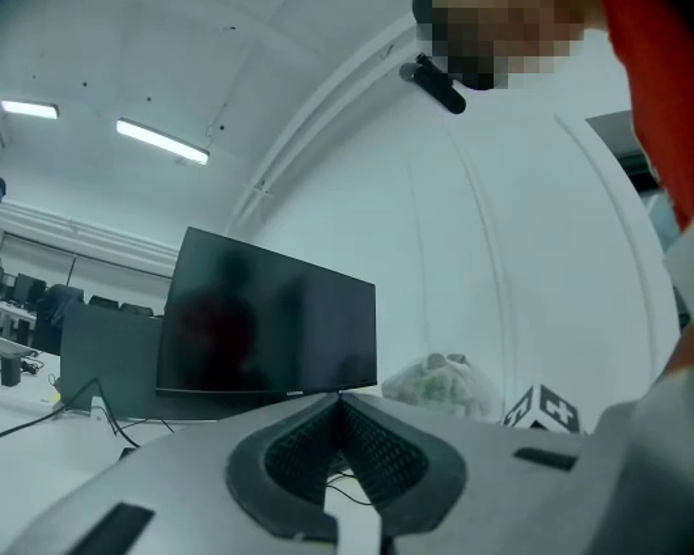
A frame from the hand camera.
**what is distance of the spot at x=266, y=191 to the camera
A) 248cm B) 155cm**
A

**From this vantage point, how far off is the spot at x=362, y=191?
A) 220cm B) 82cm C) 134cm**
C

**distance camera the spot at x=453, y=123
A) 42cm B) 91cm**
B

**Say how far the spot at x=362, y=191 is from the spot at x=292, y=313.
A) 186cm B) 113cm C) 307cm D) 507cm**
B

